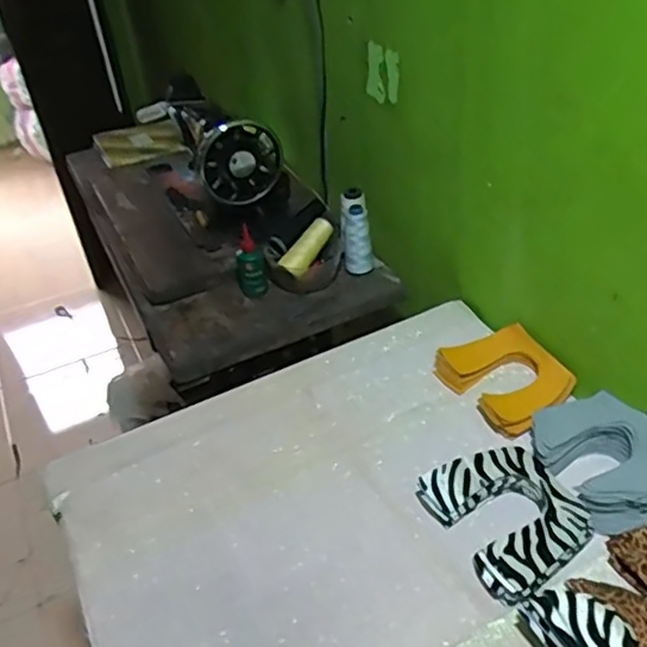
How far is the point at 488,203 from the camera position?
88.6 centimetres

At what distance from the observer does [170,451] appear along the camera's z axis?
0.83 meters

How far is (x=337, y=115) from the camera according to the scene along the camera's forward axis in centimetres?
116.3

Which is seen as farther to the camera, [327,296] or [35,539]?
[35,539]

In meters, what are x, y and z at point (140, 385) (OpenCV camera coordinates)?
(-0.487, 0.167, 1.818)

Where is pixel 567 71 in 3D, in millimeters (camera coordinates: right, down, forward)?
(253, -260, 687)

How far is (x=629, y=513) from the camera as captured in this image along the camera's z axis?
67.5 cm

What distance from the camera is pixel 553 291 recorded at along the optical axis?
0.81 meters

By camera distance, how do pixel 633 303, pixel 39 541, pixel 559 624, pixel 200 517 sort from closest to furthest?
1. pixel 559 624
2. pixel 633 303
3. pixel 200 517
4. pixel 39 541

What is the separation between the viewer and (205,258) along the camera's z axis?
46.32 inches

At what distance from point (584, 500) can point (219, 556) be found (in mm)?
388

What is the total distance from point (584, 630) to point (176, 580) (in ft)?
1.30

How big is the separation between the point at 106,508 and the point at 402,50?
0.71m

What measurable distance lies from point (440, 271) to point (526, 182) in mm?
251

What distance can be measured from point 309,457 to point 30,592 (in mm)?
1017

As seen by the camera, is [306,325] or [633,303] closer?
[633,303]

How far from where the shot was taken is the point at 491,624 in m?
0.62

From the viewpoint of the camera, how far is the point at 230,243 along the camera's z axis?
3.779ft

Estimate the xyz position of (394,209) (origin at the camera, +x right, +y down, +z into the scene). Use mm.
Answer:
(120, -192, 1134)

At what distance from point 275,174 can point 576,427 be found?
62.3 cm

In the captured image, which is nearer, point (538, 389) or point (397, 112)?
point (538, 389)

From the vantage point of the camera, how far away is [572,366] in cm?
82.6

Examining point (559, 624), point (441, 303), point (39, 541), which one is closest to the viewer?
point (559, 624)
